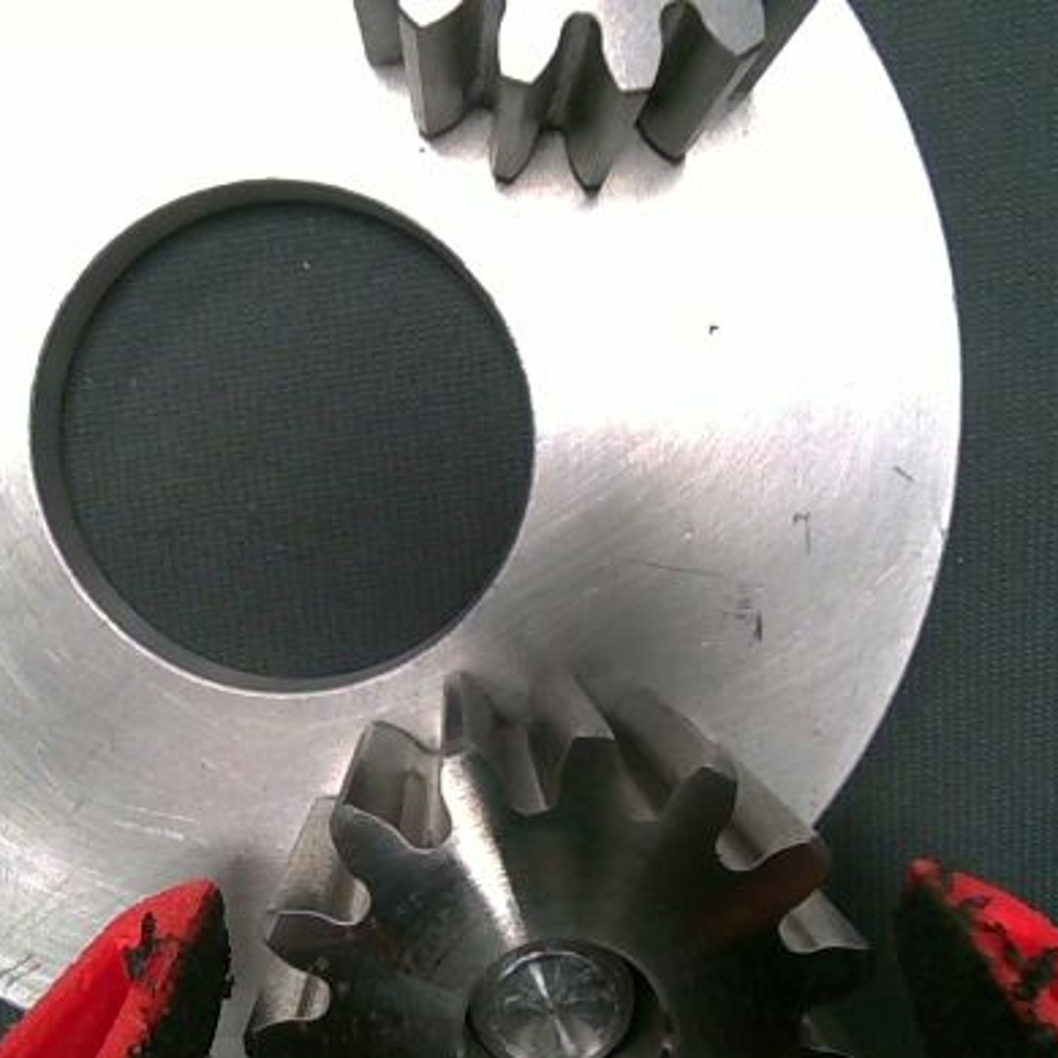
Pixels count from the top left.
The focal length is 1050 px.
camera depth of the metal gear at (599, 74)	8.3 cm
